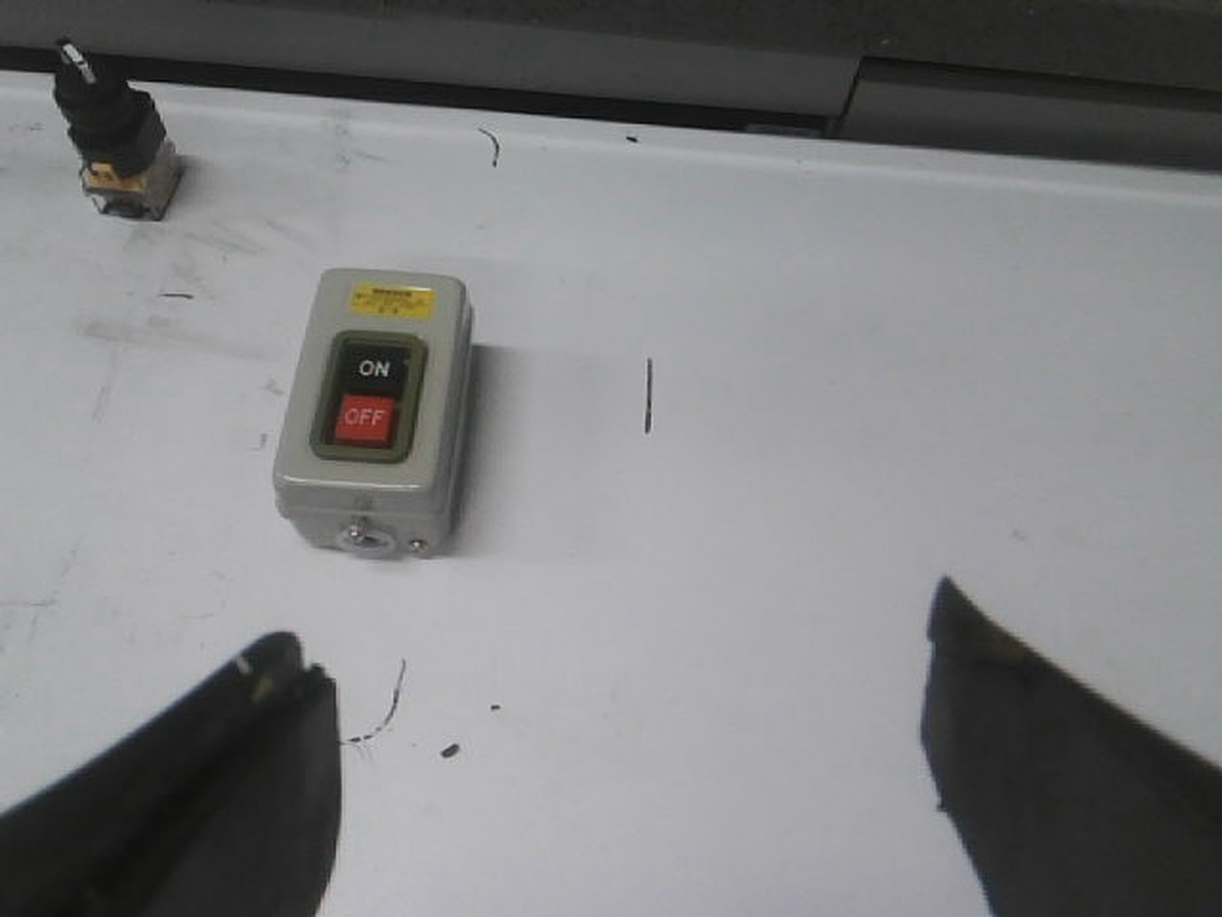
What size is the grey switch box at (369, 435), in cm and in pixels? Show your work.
Real span ≈ 10.5 cm
Edge pixels: (356, 553), (389, 272)
Apparent span = √((389 - 356)² + (553 - 272)²) = 283 px
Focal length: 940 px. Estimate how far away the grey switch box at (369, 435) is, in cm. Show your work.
Distance = focal length × real span / apparent span = 940 × 10.5 / 283 = 34.9 cm
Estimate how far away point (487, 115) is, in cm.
47.8
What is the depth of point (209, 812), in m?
0.086
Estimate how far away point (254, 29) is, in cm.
45.5
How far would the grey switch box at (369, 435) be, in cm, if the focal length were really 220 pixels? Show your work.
Distance = focal length × real span / apparent span = 220 × 10.5 / 283 = 8.2 cm
